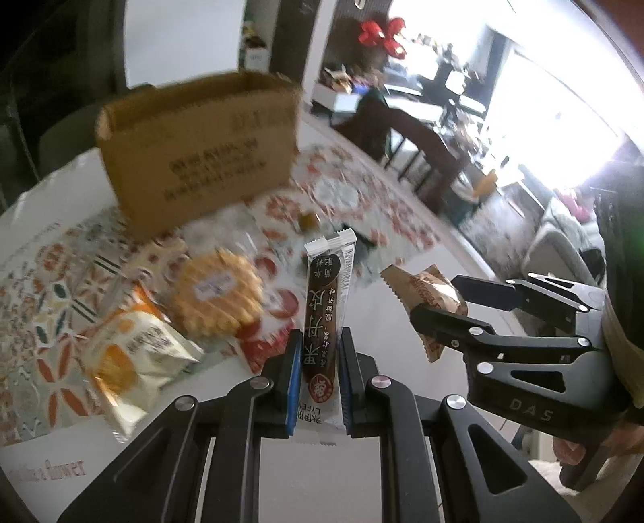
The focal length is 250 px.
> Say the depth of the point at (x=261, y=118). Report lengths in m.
around 0.225 m
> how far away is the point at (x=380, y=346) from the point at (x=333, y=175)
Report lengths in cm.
around 28.2 cm
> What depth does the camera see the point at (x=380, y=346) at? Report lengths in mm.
around 244 mm
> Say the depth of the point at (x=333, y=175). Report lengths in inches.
around 15.3 in
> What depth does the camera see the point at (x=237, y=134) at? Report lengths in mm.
around 223 mm
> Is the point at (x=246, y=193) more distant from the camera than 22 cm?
yep
